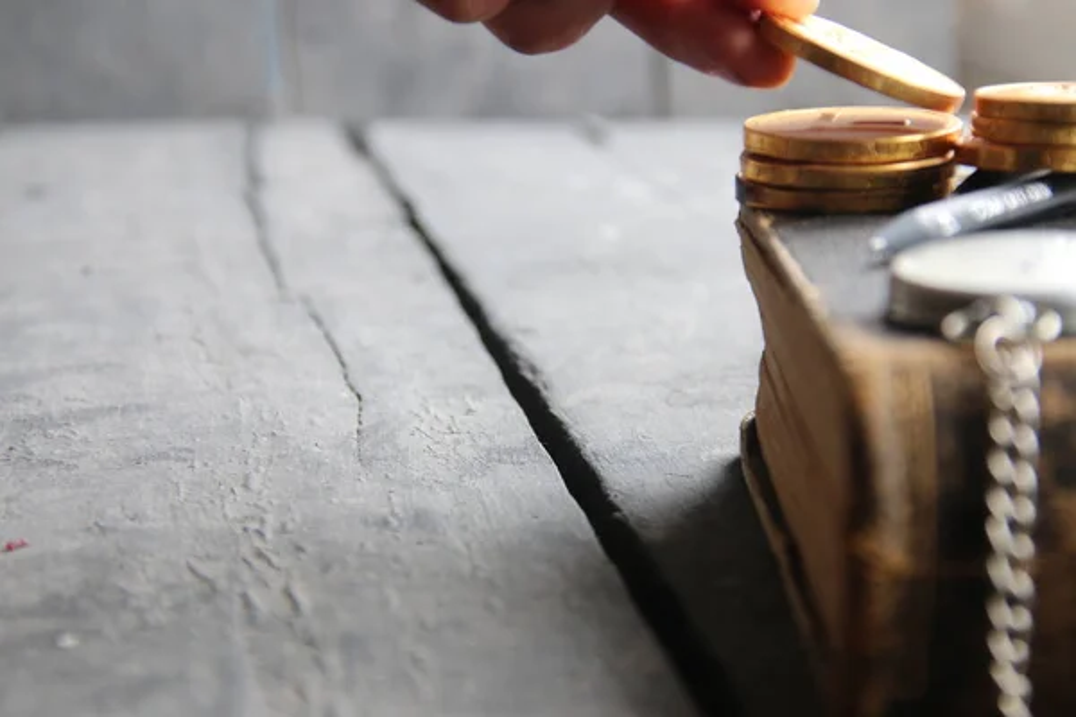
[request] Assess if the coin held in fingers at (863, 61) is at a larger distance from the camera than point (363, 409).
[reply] No
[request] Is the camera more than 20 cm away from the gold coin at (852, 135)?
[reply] Yes
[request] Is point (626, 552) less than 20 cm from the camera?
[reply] No
